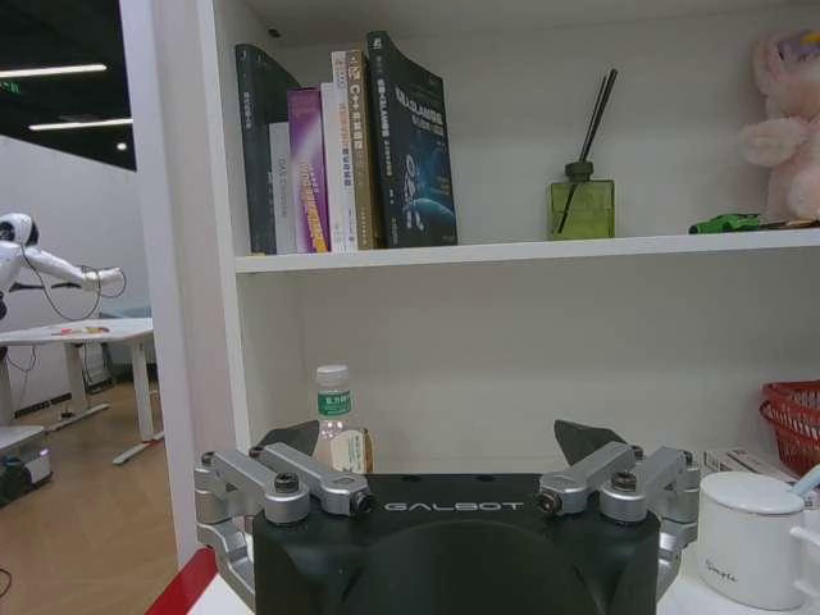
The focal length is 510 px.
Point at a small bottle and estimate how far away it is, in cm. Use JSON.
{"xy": [584, 217], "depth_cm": 74.8}
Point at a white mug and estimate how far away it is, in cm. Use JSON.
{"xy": [752, 532], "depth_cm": 45.6}
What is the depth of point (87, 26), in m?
5.131
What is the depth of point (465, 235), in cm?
79.4
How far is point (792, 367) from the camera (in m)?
0.783
